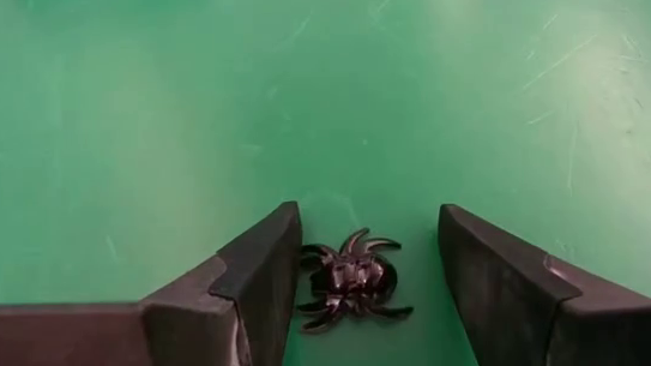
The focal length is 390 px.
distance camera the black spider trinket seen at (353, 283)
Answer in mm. 100
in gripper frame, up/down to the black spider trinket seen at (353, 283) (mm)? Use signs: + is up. -10
